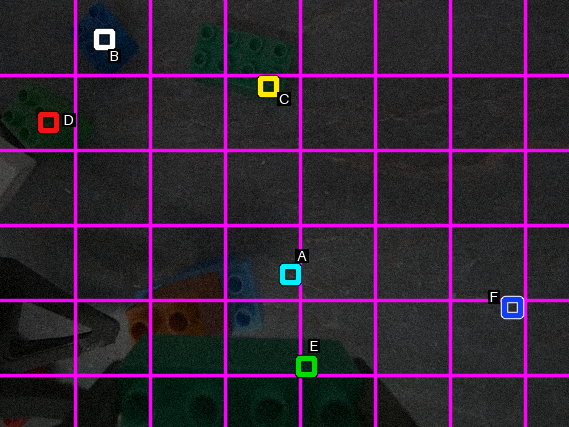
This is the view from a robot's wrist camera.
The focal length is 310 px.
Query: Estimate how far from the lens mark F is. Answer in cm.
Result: 21.8 centimeters
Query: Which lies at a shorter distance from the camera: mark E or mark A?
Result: Mark E
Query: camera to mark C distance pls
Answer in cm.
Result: 19.1 centimeters
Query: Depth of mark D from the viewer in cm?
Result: 17.5 centimeters
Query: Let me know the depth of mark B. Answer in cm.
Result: 19.2 centimeters
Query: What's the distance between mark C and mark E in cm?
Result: 15.4 centimeters
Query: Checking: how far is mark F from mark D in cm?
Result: 30.8 centimeters
